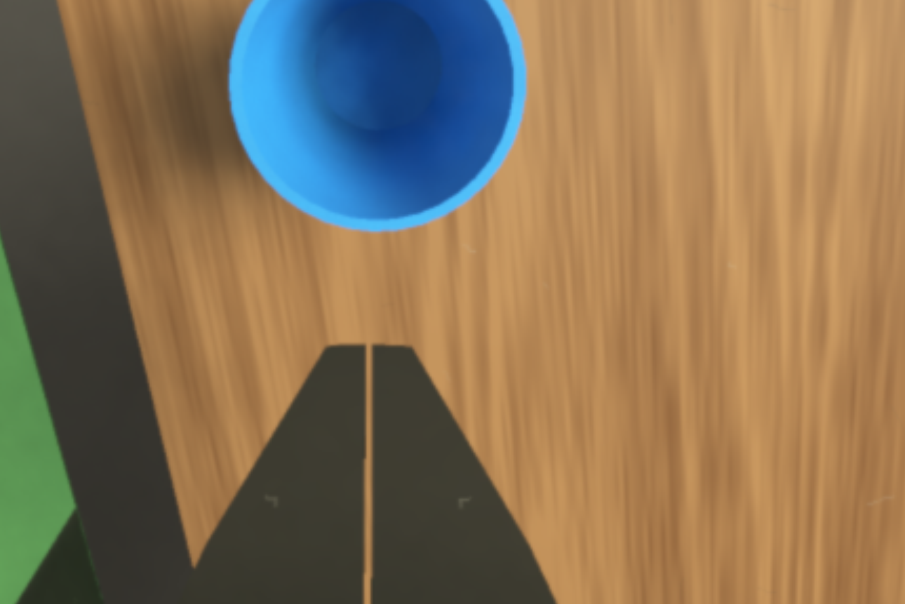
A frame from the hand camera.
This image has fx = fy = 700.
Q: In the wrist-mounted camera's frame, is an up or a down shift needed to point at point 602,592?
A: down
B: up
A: A
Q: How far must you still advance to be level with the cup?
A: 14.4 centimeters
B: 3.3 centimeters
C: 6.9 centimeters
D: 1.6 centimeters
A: A
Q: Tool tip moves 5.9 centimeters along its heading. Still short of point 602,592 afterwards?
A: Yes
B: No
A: A
